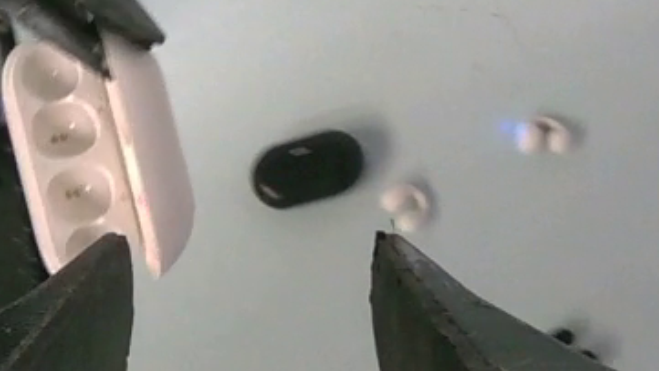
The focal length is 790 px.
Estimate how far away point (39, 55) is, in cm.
19.8
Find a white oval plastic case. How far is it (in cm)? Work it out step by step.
Position in the image: (90, 123)
Edge pixels: (20, 176), (178, 138)
Apparent size = √((178 − 20)² + (176 − 138)²) = 163 px
True size ≈ 4.2 cm
Depth = focal length × true size ÷ apparent size = 790 × 4.2 ÷ 163 = 20.4 cm
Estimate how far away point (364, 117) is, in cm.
47.2
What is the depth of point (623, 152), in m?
0.421
